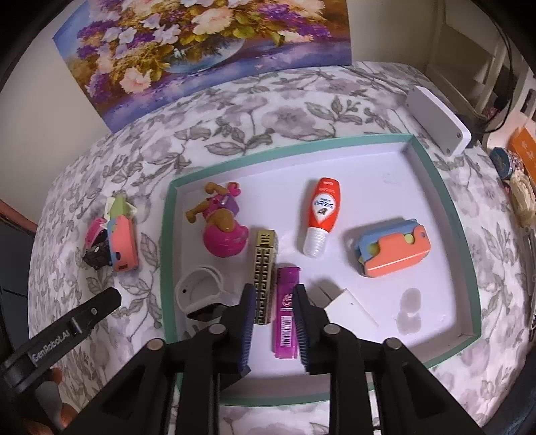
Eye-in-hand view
To approach the white card located at (348,307) from the side away from the toy dog, do I come in from the left or right, in the camera view?
right

If the white cup were pushed straight away from the white card located at (348,307), which way would it move from the camera's view, right or left?
left

The arm sets a ruler down so it separates the red bottle located at (321,214) from the white cup. Which side of the ruler is the white cup on in the image, right or left?
left

